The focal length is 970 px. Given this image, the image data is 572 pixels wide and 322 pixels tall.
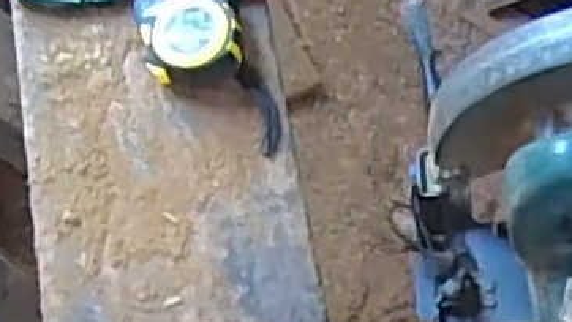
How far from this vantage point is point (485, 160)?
57.1 cm

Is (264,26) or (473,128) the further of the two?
(264,26)

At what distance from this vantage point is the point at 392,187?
1298 millimetres

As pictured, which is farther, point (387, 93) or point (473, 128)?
point (387, 93)

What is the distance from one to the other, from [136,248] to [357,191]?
2.141 feet

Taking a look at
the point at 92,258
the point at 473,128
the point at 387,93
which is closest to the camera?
the point at 473,128

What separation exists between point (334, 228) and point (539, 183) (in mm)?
837

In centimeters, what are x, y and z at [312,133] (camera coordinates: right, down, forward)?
(3.4, -3.7, 129.0)

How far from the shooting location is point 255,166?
2.225 feet

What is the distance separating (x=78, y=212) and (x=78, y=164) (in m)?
0.034

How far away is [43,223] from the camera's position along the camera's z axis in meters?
0.667

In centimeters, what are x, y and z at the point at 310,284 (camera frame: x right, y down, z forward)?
(1.6, 8.4, 65.6)

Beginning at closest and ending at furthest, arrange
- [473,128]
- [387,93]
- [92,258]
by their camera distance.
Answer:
[473,128]
[92,258]
[387,93]

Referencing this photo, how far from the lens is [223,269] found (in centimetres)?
65.7

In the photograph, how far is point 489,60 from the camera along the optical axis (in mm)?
497

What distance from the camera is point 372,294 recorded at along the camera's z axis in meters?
1.257

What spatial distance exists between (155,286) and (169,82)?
14.1 centimetres

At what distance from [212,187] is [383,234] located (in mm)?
633

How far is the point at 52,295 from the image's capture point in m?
0.650

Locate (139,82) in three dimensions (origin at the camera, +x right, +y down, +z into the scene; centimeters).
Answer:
(-10.5, -5.6, 70.2)

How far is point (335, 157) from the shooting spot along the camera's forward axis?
4.229ft

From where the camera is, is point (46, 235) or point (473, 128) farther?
point (46, 235)

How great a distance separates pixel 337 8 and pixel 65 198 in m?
0.732
